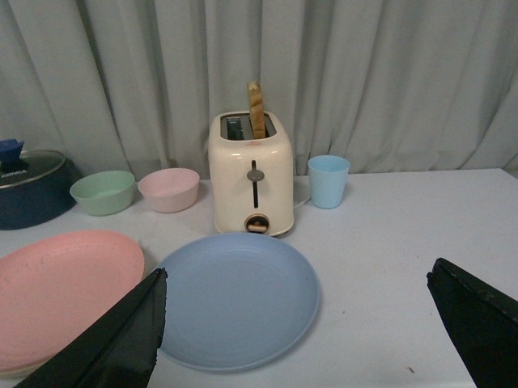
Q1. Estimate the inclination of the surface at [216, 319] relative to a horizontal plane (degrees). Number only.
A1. 1

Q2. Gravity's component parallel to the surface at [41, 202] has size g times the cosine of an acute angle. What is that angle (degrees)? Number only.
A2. 6

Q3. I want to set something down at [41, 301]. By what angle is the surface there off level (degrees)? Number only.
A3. 1

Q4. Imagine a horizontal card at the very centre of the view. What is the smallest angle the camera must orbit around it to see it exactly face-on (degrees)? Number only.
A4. 60

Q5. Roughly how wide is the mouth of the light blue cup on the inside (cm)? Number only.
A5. 7

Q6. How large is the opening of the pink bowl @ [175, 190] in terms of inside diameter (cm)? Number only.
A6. 10

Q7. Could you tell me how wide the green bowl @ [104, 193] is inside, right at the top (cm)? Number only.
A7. 10

